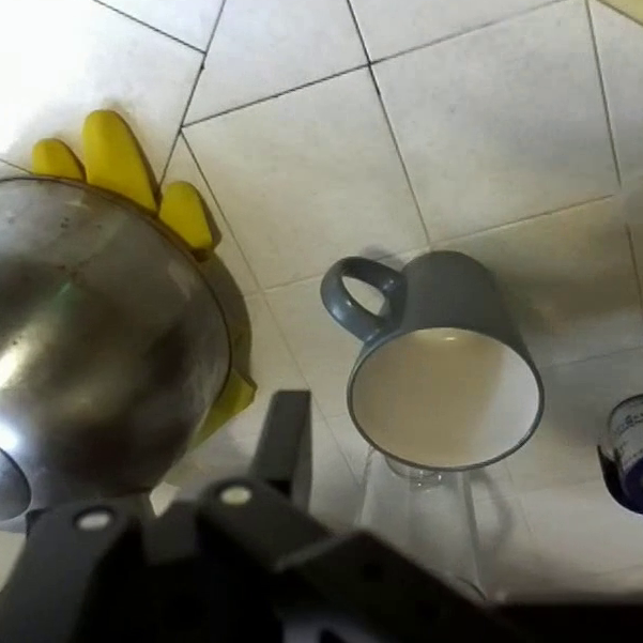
Tell me if the mug at pixel (446,389) is wider than 50 mm.
Answer:
yep
